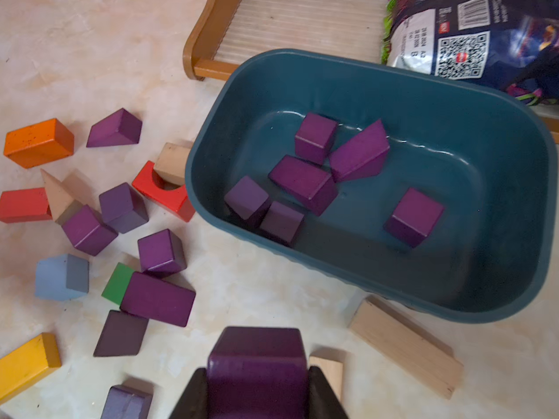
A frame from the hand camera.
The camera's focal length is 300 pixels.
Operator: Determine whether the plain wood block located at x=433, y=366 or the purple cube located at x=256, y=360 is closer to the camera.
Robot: purple cube
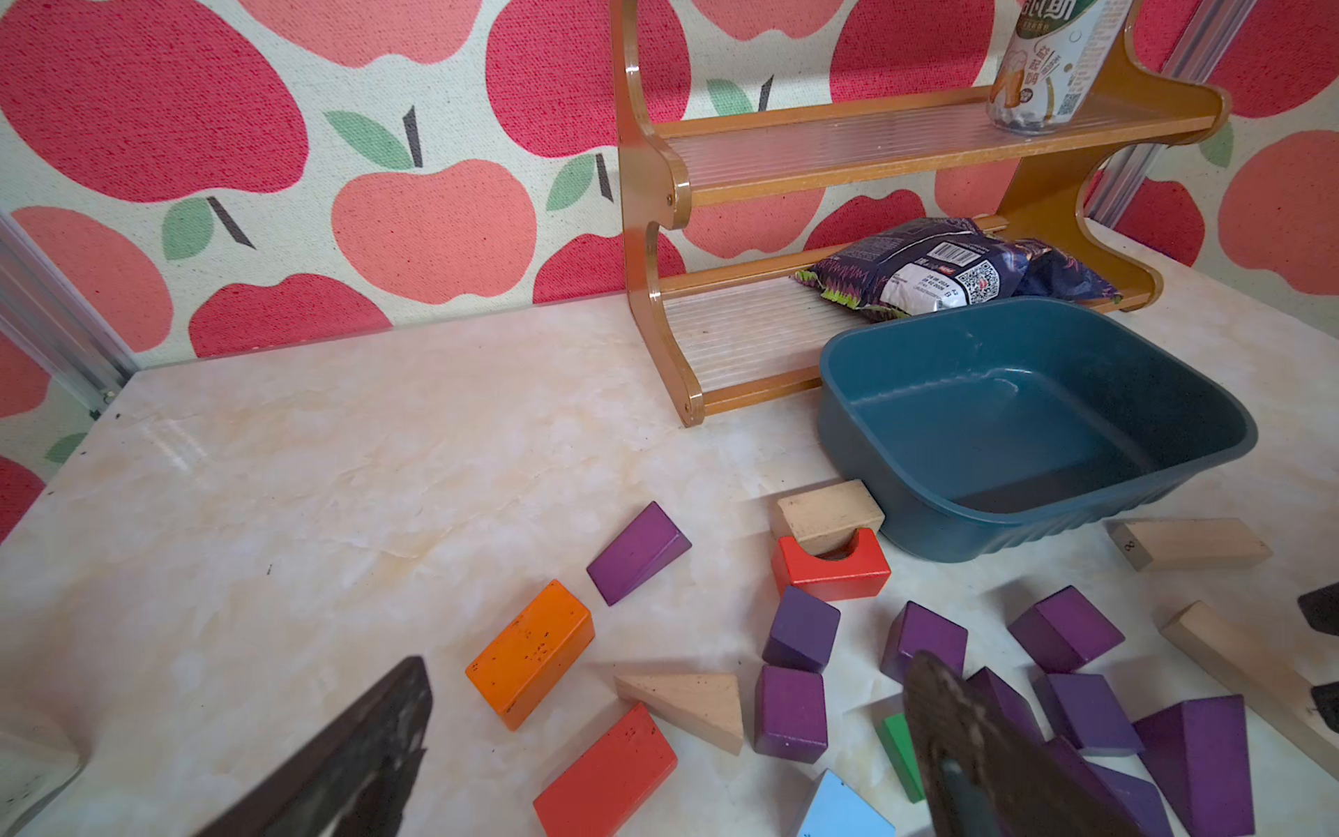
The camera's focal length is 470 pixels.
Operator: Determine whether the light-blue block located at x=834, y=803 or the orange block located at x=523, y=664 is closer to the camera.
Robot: light-blue block
